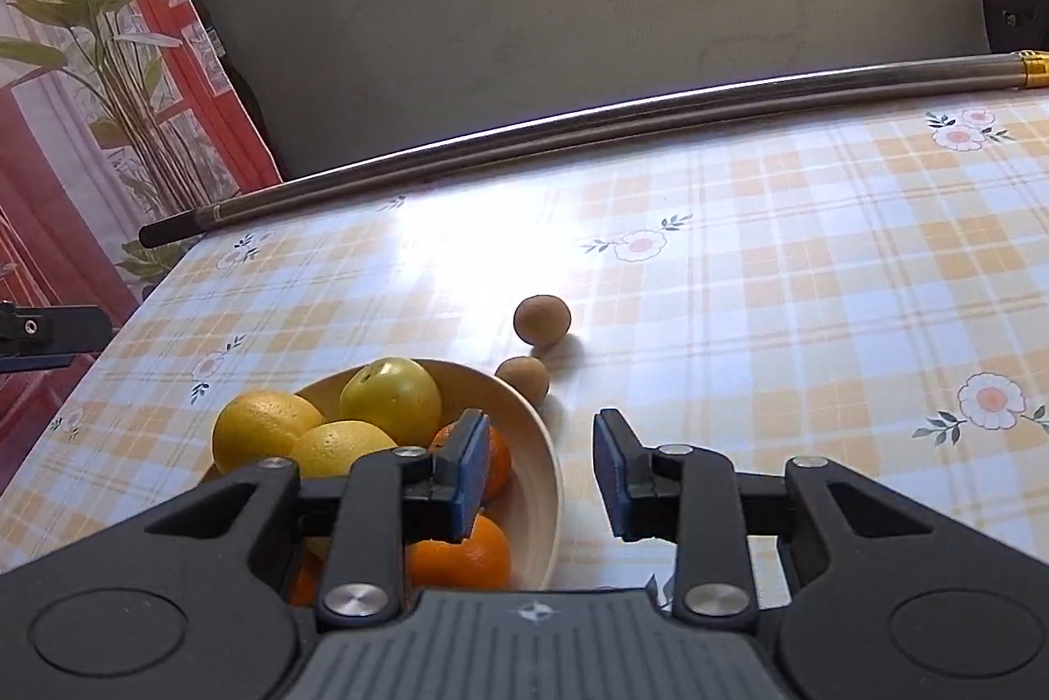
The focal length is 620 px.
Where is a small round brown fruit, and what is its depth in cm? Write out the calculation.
Position in the image: (541, 317)
Endpoints: (517, 332), (568, 307)
Size in pixels = √((568 - 517)² + (332 - 307)²) = 57 px
Actual size ≈ 2.9 cm
Distance from the camera = focal length × actual size / size in pixels = 620 × 2.9 / 57 = 31.5 cm
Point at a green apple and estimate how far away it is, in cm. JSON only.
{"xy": [396, 395], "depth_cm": 25.9}
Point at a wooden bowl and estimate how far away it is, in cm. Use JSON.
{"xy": [528, 511], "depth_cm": 23.0}
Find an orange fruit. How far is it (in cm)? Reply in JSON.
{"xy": [482, 562], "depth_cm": 19.3}
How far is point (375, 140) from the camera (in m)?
1.690
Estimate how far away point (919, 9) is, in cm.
115.2
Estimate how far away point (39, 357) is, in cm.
16.4
